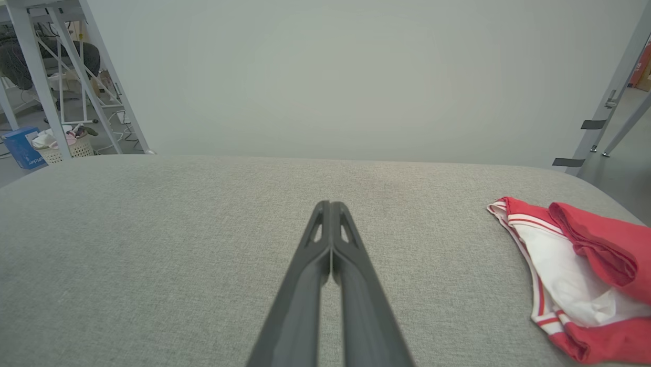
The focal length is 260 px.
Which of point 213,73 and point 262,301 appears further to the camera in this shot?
point 213,73

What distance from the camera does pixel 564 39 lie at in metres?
0.470

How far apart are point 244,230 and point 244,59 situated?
1.551ft

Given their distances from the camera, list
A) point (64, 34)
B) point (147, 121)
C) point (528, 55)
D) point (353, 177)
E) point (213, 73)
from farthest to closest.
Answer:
point (64, 34) > point (147, 121) > point (213, 73) > point (528, 55) > point (353, 177)

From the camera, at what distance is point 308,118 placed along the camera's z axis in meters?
0.657

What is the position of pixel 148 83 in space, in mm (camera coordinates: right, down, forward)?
(-490, -276, 696)

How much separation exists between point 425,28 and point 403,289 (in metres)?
0.501

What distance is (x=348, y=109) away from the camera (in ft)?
2.048

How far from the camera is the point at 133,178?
426 mm

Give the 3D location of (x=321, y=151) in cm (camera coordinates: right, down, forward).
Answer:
(-1.1, -8.8, 70.2)

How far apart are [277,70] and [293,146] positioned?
0.197 meters

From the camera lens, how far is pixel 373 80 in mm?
579

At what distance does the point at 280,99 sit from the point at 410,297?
1.816 ft

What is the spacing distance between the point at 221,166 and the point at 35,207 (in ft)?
0.924

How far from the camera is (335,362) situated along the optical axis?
0.191m

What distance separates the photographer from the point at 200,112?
712 mm

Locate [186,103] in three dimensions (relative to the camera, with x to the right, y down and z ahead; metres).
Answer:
(-0.388, -0.223, 0.706)

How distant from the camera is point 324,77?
0.595 metres

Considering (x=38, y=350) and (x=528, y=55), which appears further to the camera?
(x=528, y=55)

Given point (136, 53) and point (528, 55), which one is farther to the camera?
point (136, 53)

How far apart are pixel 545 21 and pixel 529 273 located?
487 millimetres

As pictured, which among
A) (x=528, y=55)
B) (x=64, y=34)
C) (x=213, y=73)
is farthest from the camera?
(x=64, y=34)

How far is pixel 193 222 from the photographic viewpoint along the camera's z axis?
0.320 meters
